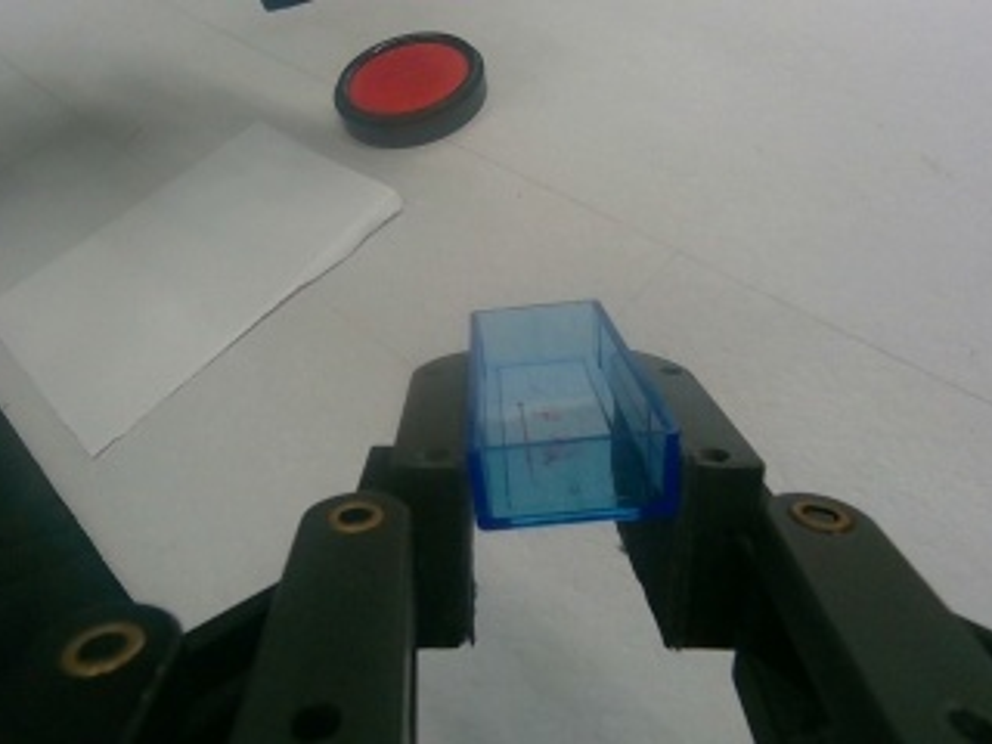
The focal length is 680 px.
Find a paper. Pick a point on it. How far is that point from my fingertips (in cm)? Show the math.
Where the fingertips would meet: at (538, 410), depth ≈ 11.2 cm
Paper: at (122, 317), depth ≈ 26.1 cm
Ahead = object depth − fingertip depth = 26.1 − 11.2 = 14.9 cm
Right of the fingertips ≈ -15.0 cm
Down from the fingertips ≈ -2.7 cm
Distance = √(ahead² + right² + down²) = √(14.9² + (-15.0)² + (-2.7)²) = 21.3 cm
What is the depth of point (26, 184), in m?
0.324
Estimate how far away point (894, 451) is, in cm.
18.1
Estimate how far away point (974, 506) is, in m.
0.169
